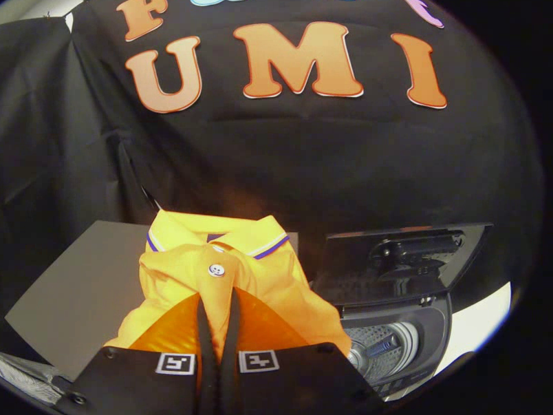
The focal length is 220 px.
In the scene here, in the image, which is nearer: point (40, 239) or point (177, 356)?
point (177, 356)

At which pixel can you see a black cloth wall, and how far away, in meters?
(47,153), 0.444 meters

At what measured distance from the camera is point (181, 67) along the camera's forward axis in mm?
568

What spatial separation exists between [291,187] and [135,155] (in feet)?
2.260

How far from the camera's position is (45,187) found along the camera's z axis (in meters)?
0.468

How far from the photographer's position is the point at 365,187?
0.868m

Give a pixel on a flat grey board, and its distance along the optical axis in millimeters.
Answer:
(82, 296), 216 millimeters

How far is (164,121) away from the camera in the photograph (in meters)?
0.709

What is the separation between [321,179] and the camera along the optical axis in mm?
857

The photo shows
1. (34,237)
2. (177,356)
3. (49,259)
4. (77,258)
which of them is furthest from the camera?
(49,259)

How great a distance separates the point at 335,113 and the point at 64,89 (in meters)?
1.032

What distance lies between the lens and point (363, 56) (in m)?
0.543

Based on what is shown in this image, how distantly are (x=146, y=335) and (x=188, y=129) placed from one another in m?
0.821

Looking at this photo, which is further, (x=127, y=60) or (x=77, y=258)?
(x=127, y=60)

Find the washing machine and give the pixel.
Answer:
(402, 338)

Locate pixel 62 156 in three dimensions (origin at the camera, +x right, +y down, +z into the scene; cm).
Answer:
(-77.8, -21.9, 51.4)

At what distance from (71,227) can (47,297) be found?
2.057ft

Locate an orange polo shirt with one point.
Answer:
[199,270]

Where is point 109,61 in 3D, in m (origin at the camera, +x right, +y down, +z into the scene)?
(-0.613, -0.687, 0.495)

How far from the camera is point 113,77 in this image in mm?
550

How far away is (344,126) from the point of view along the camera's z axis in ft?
2.366
